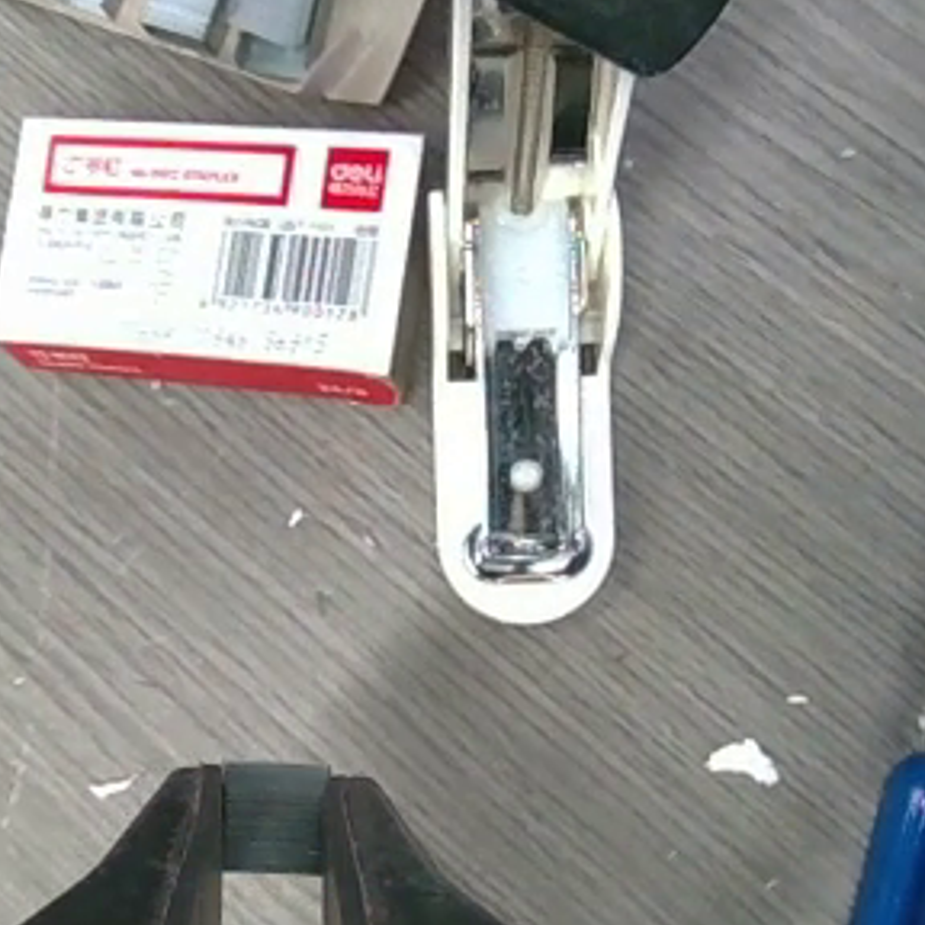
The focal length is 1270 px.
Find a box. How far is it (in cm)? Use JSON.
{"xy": [232, 258], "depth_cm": 19.9}
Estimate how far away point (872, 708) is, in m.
0.195
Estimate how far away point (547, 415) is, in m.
0.185
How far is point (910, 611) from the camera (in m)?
0.193
